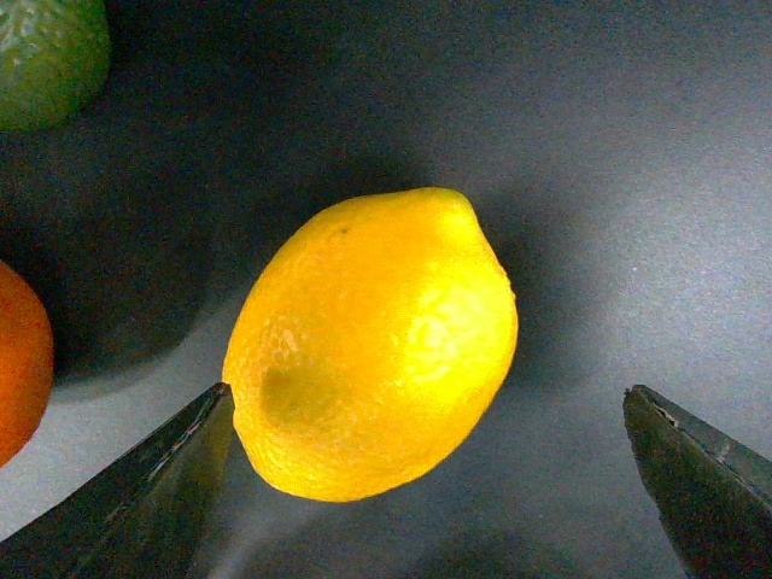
finger alignment to the lemon at (370, 346): left: 11 mm, up: 14 mm
